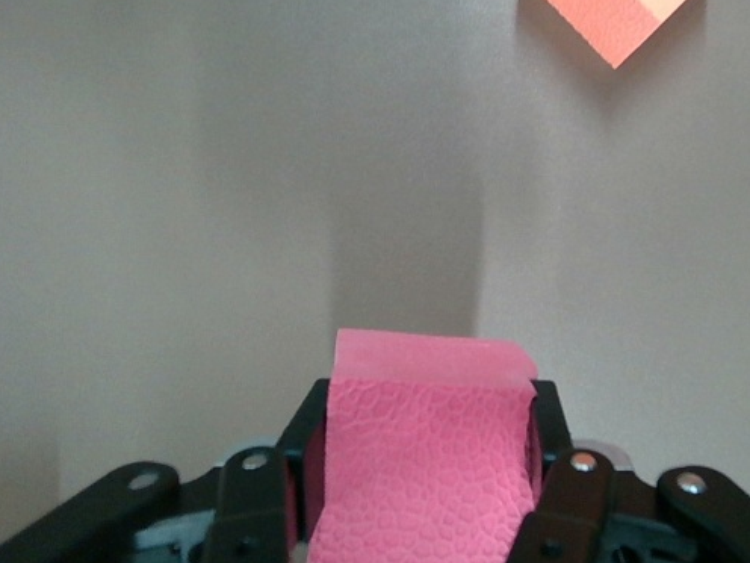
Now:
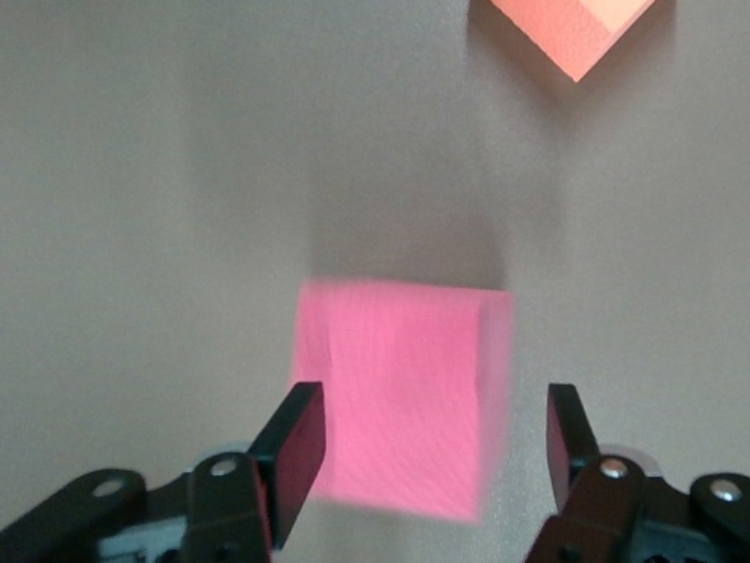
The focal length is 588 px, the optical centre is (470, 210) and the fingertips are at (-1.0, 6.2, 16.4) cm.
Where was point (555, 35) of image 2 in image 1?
[601, 24]
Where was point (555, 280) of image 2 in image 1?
[588, 248]
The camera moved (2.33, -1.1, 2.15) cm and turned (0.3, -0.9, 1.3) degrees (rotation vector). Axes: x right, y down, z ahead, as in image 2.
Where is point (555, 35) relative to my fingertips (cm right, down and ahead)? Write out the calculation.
Same point in image 1: (601, 24)
Lens distortion: small
Corrected for the turn = (601, 24) rotated by (-0.3, 0.9, -1.3) degrees = (606, 24)
Disparity in x = 606 - 555 = 51 px
Pixels from centre = 606 - 470 = 136 px
Depth = (focal length · move right - pixels from centre · move ahead) / disparity = (588 · 2.33 - 136 · 2.15) / 51 = (1370.04 - 292.4) / 51 = 1077.64 / 51 = 21.1 cm
Right of the camera = (x - centre x) · depth / focal length = (555 - 470) · 21.1 / 588 = 3.1 cm
Down from the camera = (y - centre y) · depth / focal length = (35 - 210) · 21.1 / 588 = -6.3 cm
Offset = (right, down, depth) - fingertips = (3.1, -6.3, 21.1) - (-1.0, 6.2, 16.4) = (4.1, -12.5, 4.7) cm
Is that point where the fingertips would close? no
